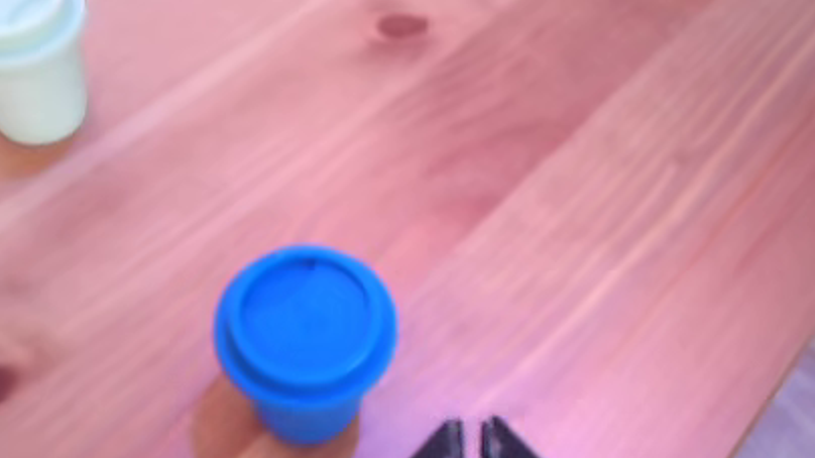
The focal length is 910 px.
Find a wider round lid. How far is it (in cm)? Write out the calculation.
Pixel: (303, 317)
Edge pixels: (218, 322), (394, 322)
Span in the image = 394 - 218 = 176 px
Actual span ≈ 3.5 cm
Distance from the camera = focal length * actual span / span in the image = 910 * 3.5 / 176 = 18.1 cm
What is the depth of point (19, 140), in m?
0.243
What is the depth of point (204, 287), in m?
0.227
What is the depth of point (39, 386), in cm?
20.8
